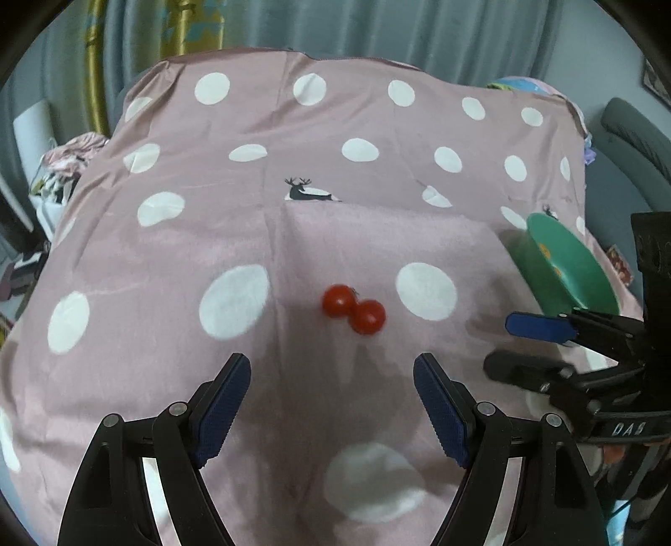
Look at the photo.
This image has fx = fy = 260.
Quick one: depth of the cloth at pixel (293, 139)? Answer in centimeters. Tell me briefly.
I'd estimate 41.9 centimetres.

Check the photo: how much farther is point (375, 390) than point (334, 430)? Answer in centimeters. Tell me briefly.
Approximately 2.4 centimetres.

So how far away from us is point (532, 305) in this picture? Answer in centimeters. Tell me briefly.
I'd estimate 22.5 centimetres.

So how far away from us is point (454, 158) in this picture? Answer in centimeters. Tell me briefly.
Point (454, 158) sits about 46.5 centimetres away.

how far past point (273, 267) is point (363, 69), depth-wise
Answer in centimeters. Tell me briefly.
Depth difference is 18.7 centimetres.

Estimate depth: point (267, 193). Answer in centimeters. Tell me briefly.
Depth: 31.5 centimetres.

